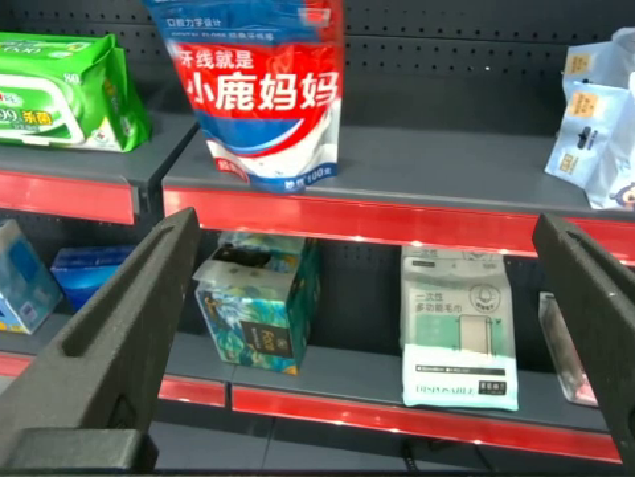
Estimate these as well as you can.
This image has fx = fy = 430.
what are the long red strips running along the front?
Shelf edge strips
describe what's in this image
A gripper's two dark fingers in front of dark store shelves with red front edges, holding a few packaged goods such as bags, packs and boxes.
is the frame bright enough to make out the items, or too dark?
Bright enough
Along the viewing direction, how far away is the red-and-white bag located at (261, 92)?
14.8 inches
